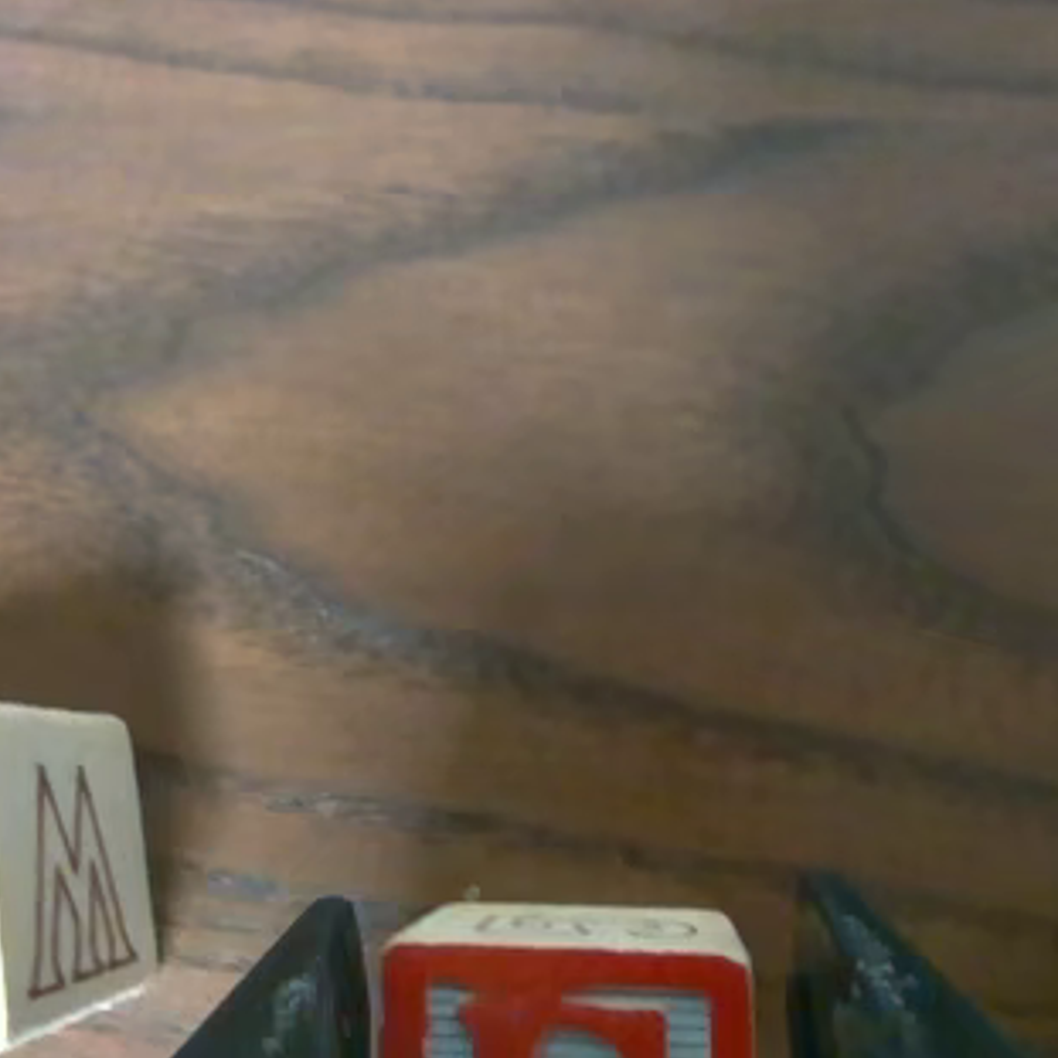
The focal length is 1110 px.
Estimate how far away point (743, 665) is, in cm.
12.1
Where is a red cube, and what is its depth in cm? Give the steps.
Location: (566, 1012)
Opposite edges: (382, 1051), (753, 1051)
Size in the image = 753 - 382 = 371 px
True size ~ 2.9 cm
Distance = focal length * true size / size in the image = 1110 * 2.9 / 371 = 8.7 cm
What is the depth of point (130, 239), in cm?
13.7
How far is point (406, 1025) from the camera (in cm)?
8.6
